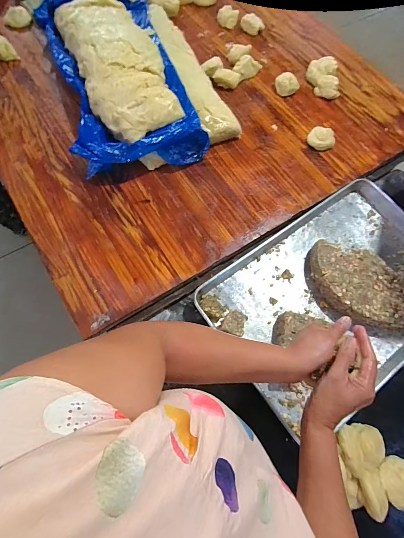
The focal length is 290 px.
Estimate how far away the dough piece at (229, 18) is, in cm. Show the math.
Endpoints: (228, 5), (228, 29)
Physical size ≈ 8.7 cm
Apparent size = 29 - 5 = 24 px
Distance = focal length * physical size / apparent size = 290 * 8.7 / 24 = 105.1 cm
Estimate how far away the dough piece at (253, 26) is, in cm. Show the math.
Endpoints: (243, 16), (260, 33)
Physical size ≈ 8.4 cm
Apparent size = sqrt((260 - 243)^2 + (33 - 16)^2) = 24 px
Distance = focal length * physical size / apparent size = 290 * 8.4 / 24 = 101.5 cm
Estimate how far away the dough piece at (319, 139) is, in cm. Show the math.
Endpoints: (306, 139), (335, 139)
Physical size ≈ 8.6 cm
Apparent size = 335 - 306 = 29 px
Distance = focal length * physical size / apparent size = 290 * 8.6 / 29 = 86.0 cm
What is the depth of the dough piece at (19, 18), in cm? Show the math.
Endpoints: (3, 17), (32, 17)
Physical size ≈ 9.8 cm
Apparent size = 32 - 3 = 29 px
Distance = focal length * physical size / apparent size = 290 * 9.8 / 29 = 98.0 cm
